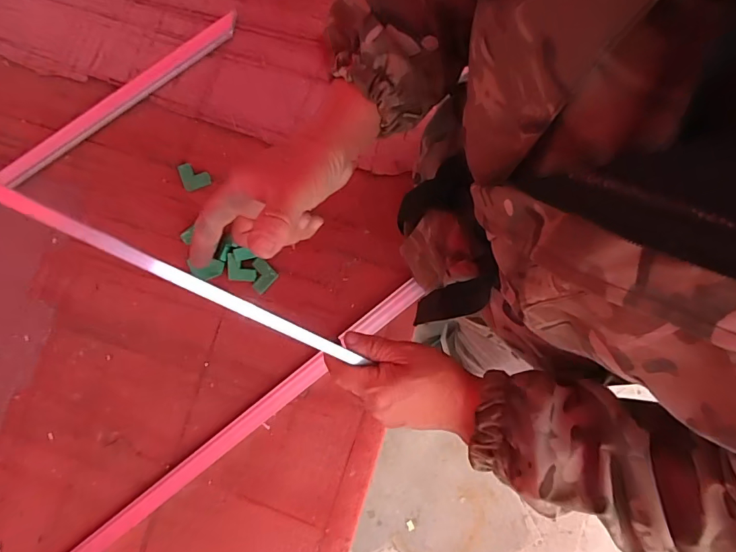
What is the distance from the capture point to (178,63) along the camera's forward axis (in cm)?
68.4

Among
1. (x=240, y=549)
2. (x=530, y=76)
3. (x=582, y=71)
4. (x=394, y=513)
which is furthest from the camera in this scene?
(x=394, y=513)

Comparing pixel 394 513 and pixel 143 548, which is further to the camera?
pixel 394 513

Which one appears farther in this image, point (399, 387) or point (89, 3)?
point (89, 3)

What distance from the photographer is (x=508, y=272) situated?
0.29 m

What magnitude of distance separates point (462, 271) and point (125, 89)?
0.61 meters

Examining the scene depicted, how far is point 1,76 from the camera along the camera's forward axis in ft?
2.30

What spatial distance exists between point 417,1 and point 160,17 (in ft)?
1.89

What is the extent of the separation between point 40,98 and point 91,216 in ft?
0.70

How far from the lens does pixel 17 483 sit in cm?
64.1

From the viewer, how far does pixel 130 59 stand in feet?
2.24

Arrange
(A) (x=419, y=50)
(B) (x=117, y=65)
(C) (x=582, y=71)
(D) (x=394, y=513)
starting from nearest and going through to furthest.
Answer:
1. (C) (x=582, y=71)
2. (A) (x=419, y=50)
3. (B) (x=117, y=65)
4. (D) (x=394, y=513)

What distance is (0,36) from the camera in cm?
70.5

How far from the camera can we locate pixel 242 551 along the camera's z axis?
0.62 m

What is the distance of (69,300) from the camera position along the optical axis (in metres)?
0.66

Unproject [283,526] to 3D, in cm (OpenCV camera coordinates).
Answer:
(-11.8, 35.2, 62.2)

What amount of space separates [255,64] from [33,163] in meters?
0.37

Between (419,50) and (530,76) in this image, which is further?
(419,50)

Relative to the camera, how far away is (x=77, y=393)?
2.127ft

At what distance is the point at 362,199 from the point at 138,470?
0.51 meters

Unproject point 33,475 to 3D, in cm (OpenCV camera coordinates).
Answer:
(-48.5, 28.9, 64.1)

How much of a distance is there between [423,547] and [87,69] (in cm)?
143.2

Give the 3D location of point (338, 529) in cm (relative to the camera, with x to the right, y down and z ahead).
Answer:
(-4.1, 35.5, 62.0)
